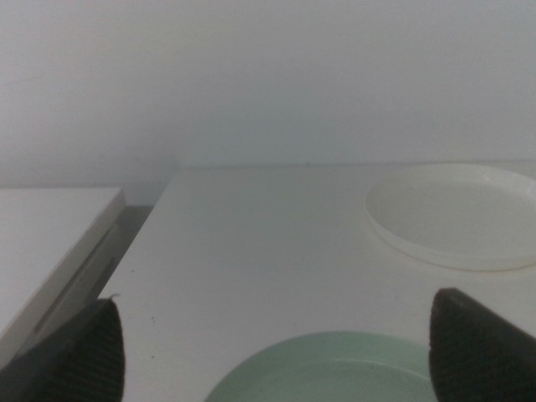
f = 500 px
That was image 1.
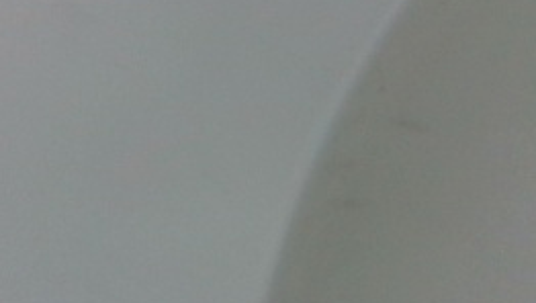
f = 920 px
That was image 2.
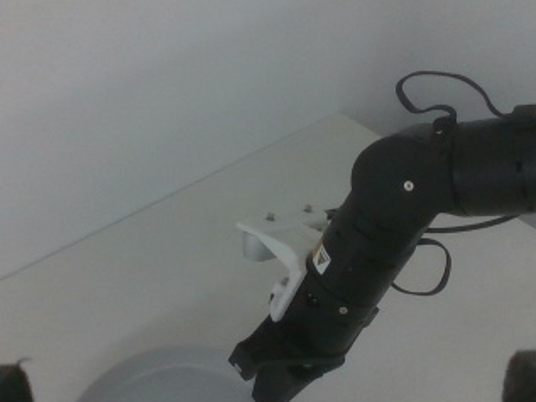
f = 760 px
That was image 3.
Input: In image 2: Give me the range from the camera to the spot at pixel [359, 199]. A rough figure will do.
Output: approx. 15 centimetres
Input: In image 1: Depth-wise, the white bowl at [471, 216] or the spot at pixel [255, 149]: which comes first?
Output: the white bowl at [471, 216]
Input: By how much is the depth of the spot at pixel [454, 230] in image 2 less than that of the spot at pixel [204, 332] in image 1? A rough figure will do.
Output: 23 centimetres
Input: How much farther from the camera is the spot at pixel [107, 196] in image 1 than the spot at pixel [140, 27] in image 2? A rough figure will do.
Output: 29 centimetres
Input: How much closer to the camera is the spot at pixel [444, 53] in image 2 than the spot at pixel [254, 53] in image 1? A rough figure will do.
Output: 44 centimetres
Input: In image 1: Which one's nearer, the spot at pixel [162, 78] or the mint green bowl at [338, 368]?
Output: the mint green bowl at [338, 368]
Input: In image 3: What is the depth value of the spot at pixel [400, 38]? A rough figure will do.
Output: approx. 101 centimetres
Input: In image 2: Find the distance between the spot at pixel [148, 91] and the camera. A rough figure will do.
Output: approx. 30 centimetres
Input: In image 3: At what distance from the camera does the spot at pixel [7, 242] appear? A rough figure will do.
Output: approx. 74 centimetres
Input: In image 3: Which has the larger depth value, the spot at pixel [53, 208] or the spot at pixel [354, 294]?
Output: the spot at pixel [53, 208]
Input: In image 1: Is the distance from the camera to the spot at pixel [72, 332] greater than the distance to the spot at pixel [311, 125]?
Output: no
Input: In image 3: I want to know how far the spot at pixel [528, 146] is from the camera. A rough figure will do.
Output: approx. 41 centimetres
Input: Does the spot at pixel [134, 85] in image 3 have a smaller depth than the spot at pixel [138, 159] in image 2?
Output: no
